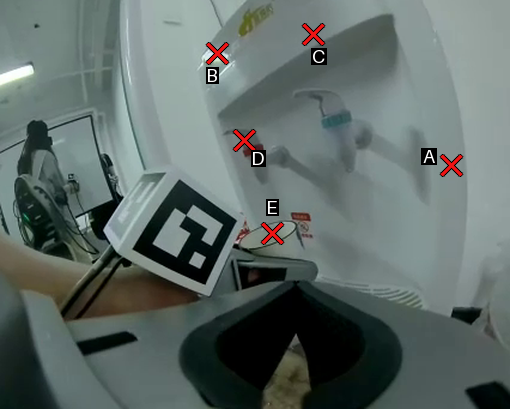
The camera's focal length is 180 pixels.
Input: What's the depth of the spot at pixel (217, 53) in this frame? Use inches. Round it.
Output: It's about 8 in away.
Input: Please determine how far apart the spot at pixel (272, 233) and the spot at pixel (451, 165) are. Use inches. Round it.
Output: About 8 in apart.
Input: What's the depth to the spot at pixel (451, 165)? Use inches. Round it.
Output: That's 3 in.
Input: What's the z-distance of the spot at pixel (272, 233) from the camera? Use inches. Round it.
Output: 9 in or so.
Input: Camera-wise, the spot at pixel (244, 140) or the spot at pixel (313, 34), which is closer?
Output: The spot at pixel (313, 34) is closest.
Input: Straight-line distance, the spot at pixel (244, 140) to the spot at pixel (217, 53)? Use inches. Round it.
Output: Straight line: 5 in.
